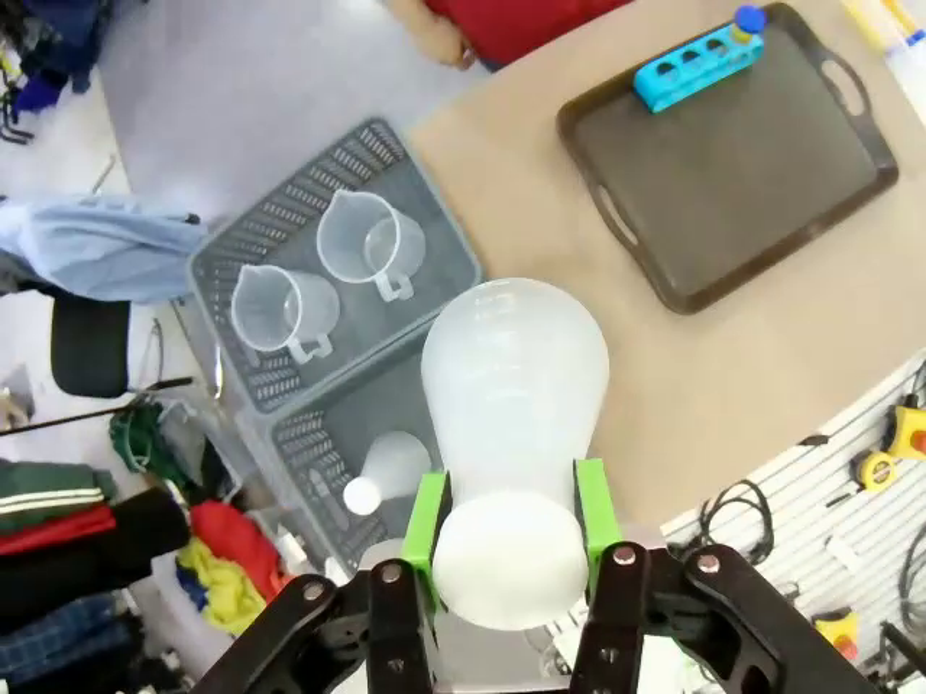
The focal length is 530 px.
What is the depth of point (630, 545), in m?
0.105
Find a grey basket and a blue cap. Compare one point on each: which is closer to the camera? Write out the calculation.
Grey basket: at (368, 159), depth ≈ 59.5 cm
Blue cap: at (754, 22), depth ≈ 42.6 cm
Comparison: 42.6 < 59.5
Closer: blue cap
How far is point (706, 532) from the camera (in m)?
0.706
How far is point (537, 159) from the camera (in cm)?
60.6
